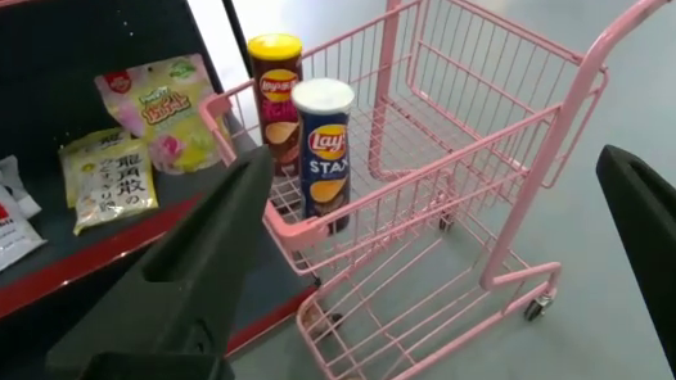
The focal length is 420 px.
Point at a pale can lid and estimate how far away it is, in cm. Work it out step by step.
Pixel: (323, 96)
Endpoints: (292, 96), (355, 96)
Span in the image = 355 − 292 = 63 px
Actual span ≈ 6.6 cm
Distance from the camera = focal length × actual span / span in the image = 420 × 6.6 / 63 = 44.0 cm
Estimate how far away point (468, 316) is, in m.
1.118
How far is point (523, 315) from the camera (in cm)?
113.5
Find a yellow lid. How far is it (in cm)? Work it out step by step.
Pixel: (271, 46)
Endpoints: (247, 46), (301, 46)
Span in the image = 301 − 247 = 54 px
Actual span ≈ 6.7 cm
Distance from the camera = focal length × actual span / span in the image = 420 × 6.7 / 54 = 52.1 cm
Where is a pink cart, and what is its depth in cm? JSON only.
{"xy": [477, 95], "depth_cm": 179.4}
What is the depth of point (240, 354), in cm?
106.0
